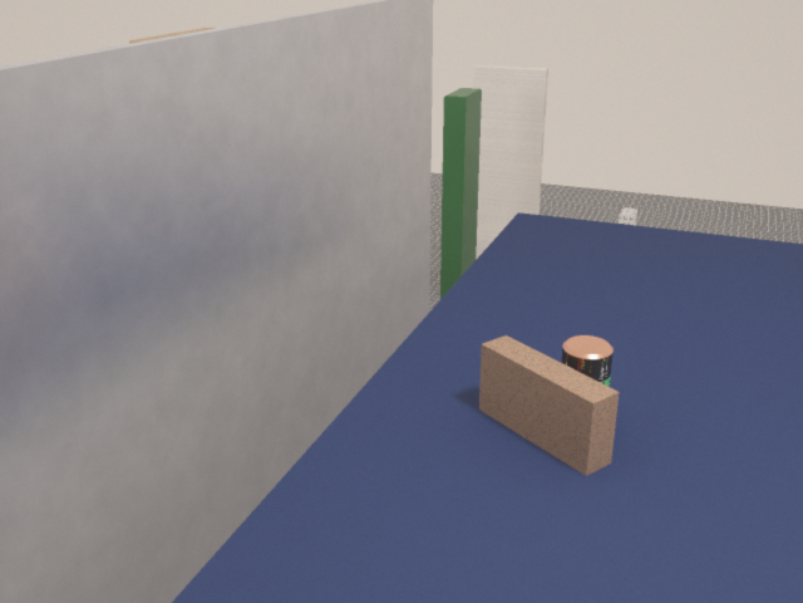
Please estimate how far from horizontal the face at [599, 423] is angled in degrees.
90°
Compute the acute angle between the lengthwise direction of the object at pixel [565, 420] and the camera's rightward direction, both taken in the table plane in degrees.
54°
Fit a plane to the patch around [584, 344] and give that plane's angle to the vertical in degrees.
90°
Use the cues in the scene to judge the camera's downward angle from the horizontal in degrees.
23°
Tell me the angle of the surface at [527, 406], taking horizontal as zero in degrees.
90°
